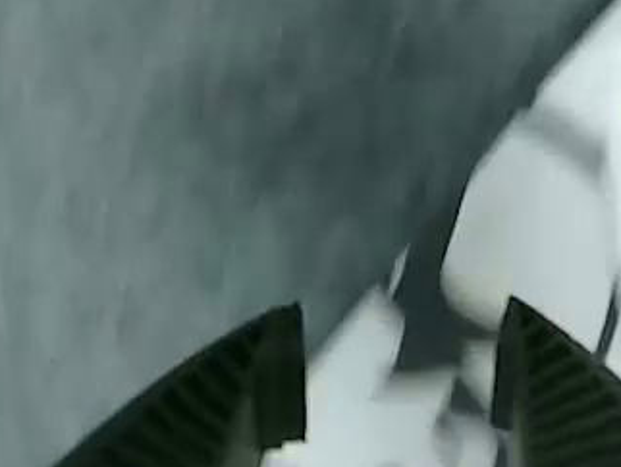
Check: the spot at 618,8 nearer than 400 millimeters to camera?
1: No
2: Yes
2
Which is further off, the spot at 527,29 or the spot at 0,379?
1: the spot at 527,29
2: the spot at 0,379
2
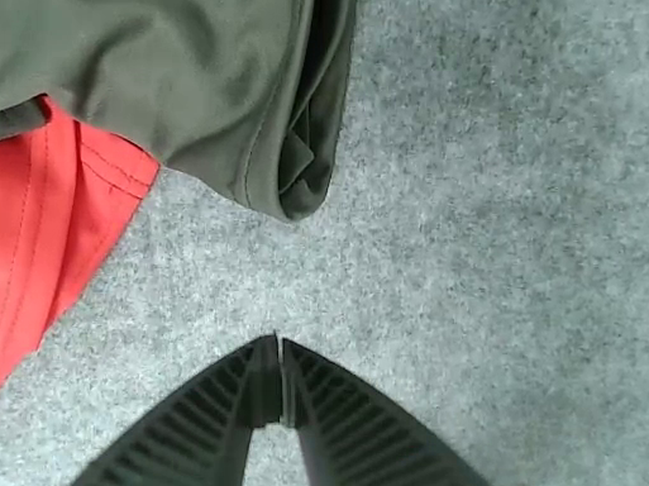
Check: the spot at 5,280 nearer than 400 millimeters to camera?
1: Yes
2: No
1
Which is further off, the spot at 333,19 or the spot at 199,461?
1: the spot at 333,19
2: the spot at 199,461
1
